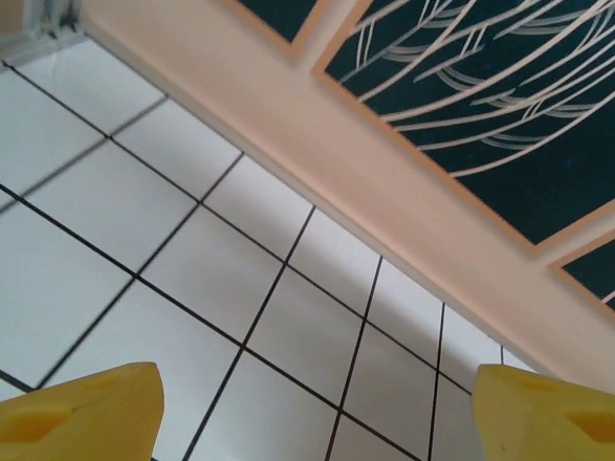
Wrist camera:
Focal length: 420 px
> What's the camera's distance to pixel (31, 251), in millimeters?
approx. 286 mm
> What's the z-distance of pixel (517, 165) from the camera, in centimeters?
approx. 41.9 cm
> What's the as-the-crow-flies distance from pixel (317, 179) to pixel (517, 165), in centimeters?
approx. 21.6 cm
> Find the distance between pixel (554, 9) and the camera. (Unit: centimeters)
approx. 33.4 cm
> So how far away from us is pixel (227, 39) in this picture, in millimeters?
approx. 432 mm
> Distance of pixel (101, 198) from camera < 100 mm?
no
